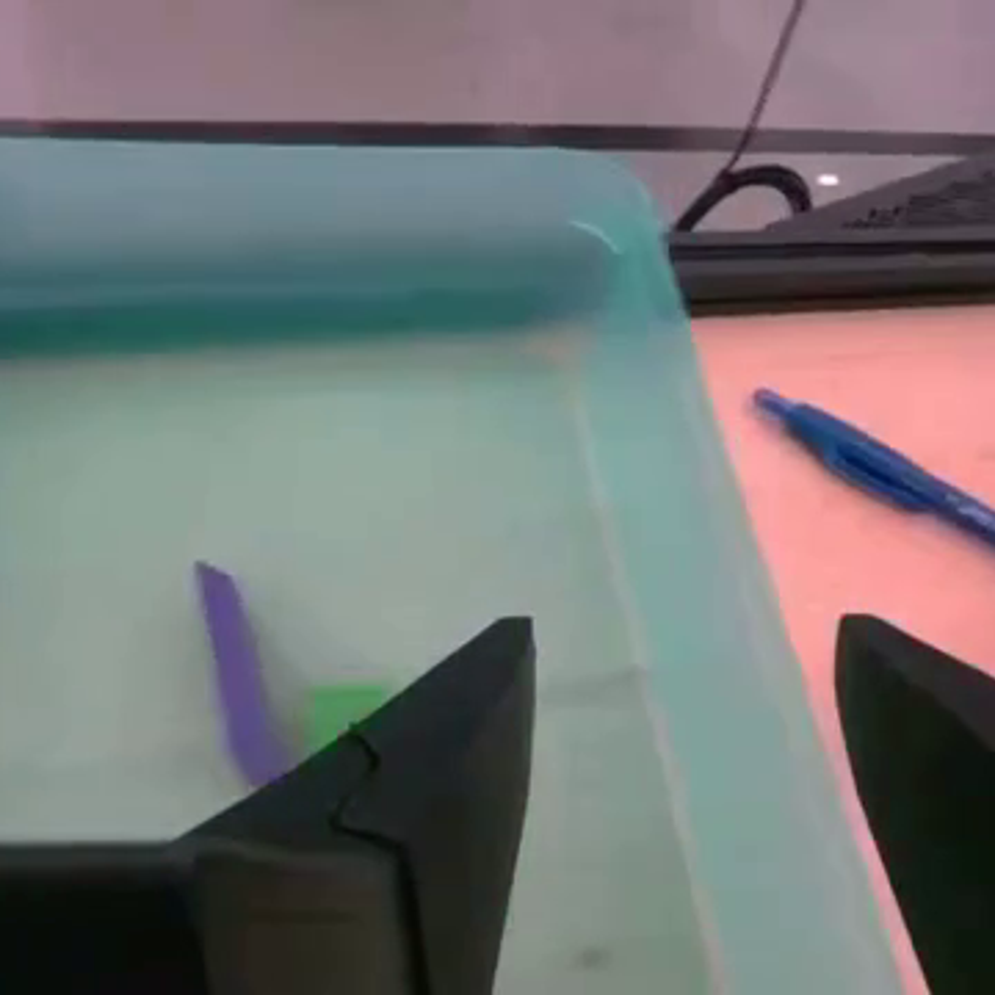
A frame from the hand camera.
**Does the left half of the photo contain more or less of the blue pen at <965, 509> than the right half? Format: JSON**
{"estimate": "less"}

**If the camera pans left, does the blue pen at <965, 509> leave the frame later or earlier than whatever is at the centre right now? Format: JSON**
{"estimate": "earlier"}

